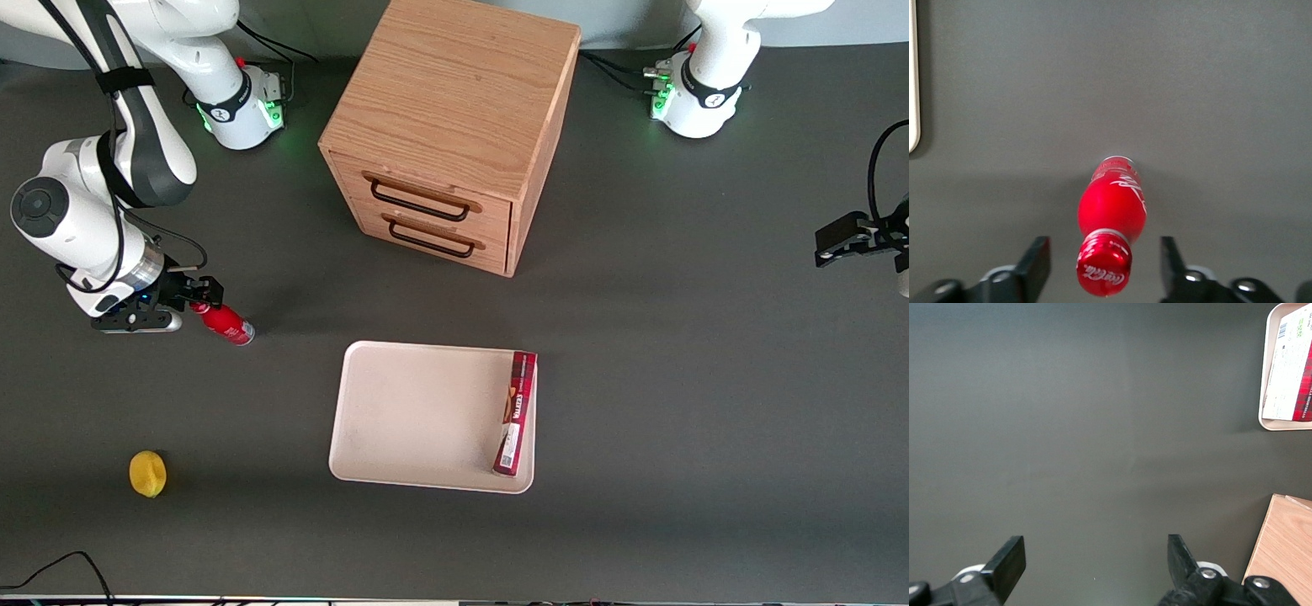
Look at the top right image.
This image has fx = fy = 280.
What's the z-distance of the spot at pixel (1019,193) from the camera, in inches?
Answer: About 12.6 in
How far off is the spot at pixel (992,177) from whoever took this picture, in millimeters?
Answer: About 319 mm
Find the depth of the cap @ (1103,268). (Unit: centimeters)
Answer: About 12.9 cm
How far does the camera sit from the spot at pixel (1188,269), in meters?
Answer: About 0.106 m
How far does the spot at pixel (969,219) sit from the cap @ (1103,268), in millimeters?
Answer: About 258 mm
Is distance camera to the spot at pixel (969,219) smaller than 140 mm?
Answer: No
